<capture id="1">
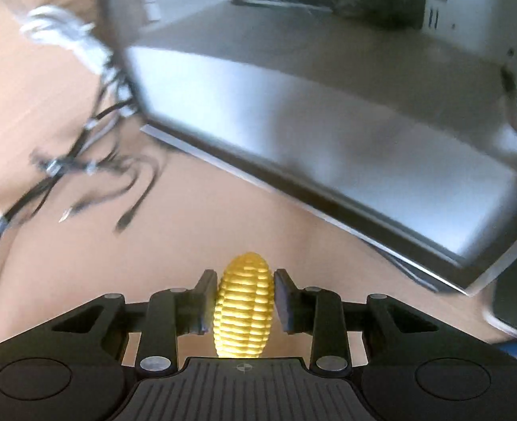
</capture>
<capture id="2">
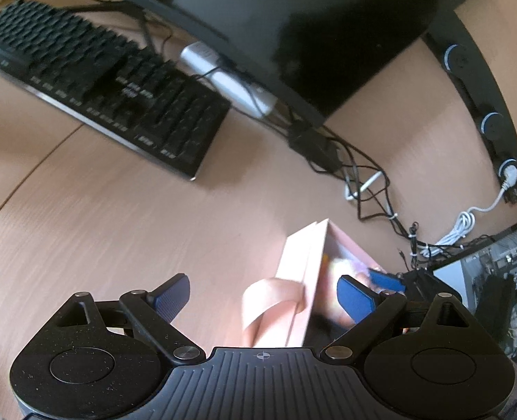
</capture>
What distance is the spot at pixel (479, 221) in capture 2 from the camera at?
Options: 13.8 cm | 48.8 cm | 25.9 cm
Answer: 48.8 cm
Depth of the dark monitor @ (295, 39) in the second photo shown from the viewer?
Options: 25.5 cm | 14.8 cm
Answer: 25.5 cm
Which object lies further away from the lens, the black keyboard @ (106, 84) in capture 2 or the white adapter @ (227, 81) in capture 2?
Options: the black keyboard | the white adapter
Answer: the white adapter
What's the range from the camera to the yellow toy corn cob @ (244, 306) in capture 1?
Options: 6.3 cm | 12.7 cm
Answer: 12.7 cm
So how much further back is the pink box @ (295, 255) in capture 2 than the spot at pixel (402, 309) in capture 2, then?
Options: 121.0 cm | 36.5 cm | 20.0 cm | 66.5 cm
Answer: 20.0 cm
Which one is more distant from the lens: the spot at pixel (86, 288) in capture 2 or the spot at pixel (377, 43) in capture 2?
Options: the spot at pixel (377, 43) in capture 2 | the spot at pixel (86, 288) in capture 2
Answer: the spot at pixel (377, 43) in capture 2
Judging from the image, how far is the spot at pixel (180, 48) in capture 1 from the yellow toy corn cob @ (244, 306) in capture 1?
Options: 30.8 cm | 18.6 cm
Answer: 18.6 cm
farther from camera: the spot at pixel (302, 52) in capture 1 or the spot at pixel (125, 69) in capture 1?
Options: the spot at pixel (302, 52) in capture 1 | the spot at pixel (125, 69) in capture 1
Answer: the spot at pixel (125, 69) in capture 1
